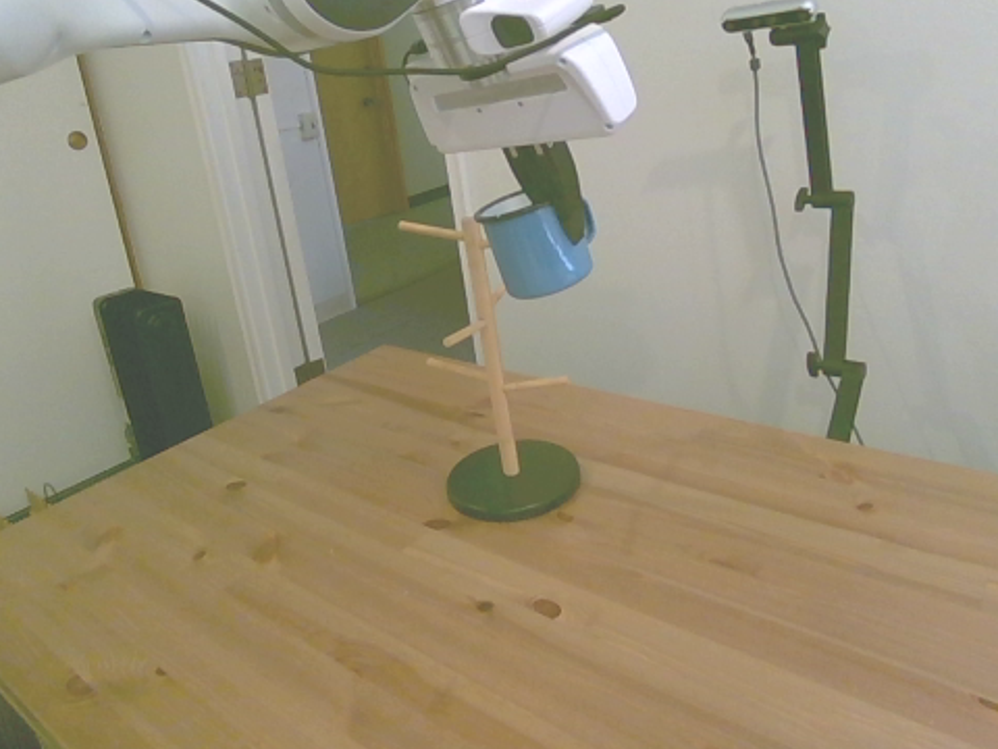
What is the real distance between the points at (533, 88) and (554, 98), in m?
0.020
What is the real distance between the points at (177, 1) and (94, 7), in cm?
5.9
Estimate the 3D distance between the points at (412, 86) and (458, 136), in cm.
5.6
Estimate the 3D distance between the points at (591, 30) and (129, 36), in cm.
30.5
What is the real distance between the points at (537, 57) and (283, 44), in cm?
18.2
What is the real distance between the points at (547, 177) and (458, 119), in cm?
8.8
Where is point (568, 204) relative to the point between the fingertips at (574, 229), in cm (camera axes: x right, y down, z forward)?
-0.7, -1.9, -2.6
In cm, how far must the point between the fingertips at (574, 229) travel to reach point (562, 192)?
4.7
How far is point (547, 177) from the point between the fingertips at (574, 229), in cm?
5.9
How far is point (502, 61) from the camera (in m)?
0.602
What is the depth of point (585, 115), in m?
0.586
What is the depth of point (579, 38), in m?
0.559
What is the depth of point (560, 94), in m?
0.589
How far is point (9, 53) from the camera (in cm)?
40.9
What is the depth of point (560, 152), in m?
0.648
